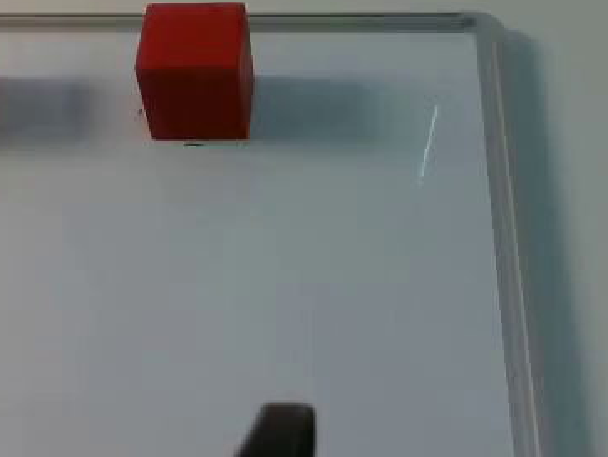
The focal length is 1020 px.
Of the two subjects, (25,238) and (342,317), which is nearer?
(342,317)

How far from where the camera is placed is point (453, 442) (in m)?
0.40

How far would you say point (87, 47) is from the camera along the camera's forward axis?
579 mm

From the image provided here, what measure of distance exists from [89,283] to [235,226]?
0.07 m

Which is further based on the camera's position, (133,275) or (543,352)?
(133,275)

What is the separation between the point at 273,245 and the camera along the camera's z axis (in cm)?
47.6

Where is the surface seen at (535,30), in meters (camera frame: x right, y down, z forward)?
(0.131, -0.112, 0.571)

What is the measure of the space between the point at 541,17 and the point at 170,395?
1.015 ft

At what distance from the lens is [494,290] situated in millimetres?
452

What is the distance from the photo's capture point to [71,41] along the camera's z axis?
0.58 metres

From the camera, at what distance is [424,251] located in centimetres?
46.9

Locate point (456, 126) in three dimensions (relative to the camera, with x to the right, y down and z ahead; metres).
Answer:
(0.079, -0.053, 0.521)

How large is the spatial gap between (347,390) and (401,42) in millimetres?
227

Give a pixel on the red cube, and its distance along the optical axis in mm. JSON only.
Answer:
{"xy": [193, 71], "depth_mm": 485}

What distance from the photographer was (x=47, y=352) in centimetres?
44.5

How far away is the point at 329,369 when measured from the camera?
430 mm

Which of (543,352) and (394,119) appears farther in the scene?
(394,119)

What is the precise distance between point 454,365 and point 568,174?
5.10 inches
